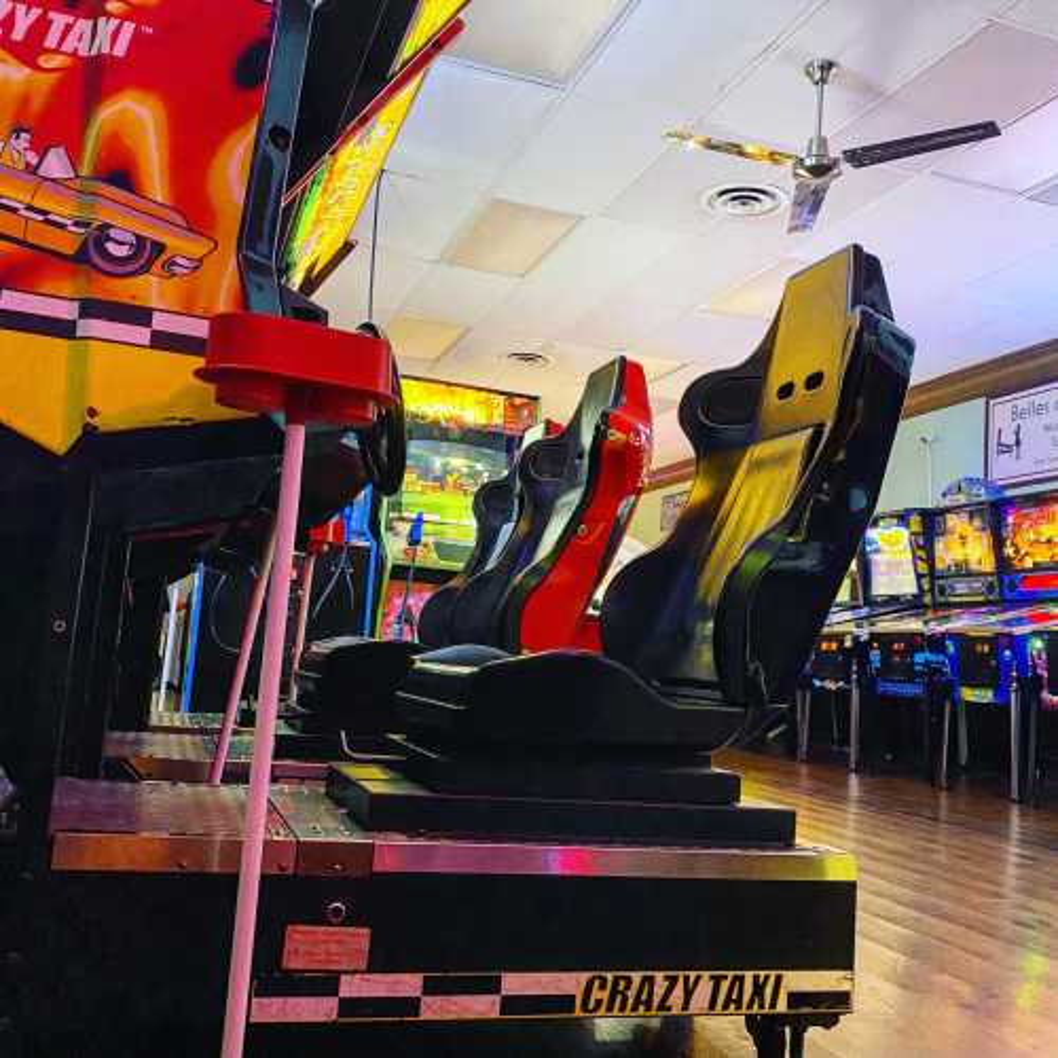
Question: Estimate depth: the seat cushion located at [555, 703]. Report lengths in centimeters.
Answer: 246.5

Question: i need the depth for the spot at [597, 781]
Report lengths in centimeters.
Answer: 249.6

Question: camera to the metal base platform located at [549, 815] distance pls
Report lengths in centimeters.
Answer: 243.0

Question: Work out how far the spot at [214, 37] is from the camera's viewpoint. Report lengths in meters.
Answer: 2.193

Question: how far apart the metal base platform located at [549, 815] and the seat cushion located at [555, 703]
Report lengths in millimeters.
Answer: 161

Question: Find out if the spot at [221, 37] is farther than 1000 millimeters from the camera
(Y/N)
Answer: Y

